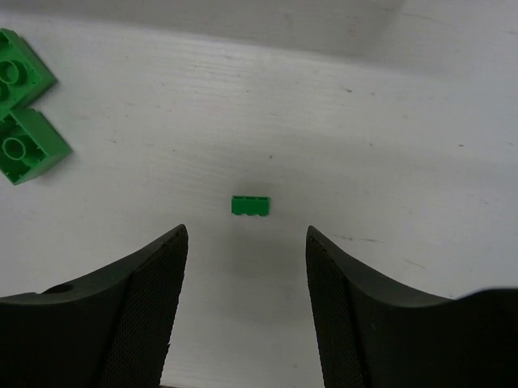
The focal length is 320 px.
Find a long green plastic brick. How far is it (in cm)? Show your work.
Position in the image: (244, 205)
Opposite edges: (231, 205), (268, 206)
Size in the image = sqrt((268 - 231)^2 + (206 - 205)^2) = 37 px
Actual size ≈ 2.4 cm
Distance = focal length * actual size / size in the image = 320 * 2.4 / 37 = 20.8 cm
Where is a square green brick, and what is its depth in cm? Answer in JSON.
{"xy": [26, 77], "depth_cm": 18.1}
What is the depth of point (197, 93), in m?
0.187
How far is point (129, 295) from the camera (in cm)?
8.2
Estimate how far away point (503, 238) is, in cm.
20.6
